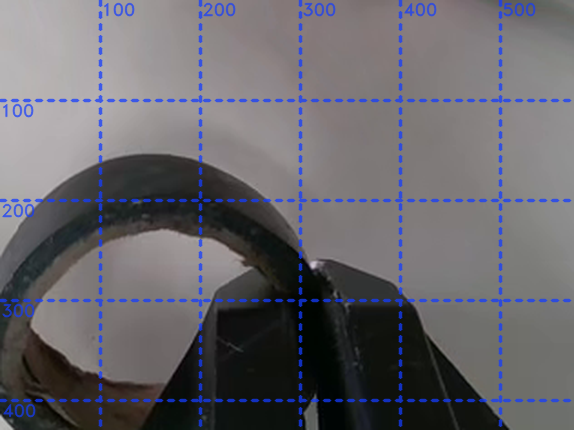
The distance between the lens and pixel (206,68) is 108 millimeters.
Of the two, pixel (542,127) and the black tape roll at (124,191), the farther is pixel (542,127).
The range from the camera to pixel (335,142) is 109 millimeters.
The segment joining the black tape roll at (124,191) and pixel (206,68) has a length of 35 millimeters.
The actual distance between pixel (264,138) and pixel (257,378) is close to 48 millimeters.
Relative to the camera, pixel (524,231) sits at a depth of 111 millimeters.
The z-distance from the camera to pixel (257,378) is 69 millimeters.
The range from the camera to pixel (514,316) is 109 millimeters.
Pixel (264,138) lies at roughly 108 millimeters from the camera.
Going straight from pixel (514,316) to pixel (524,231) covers 13 millimeters.
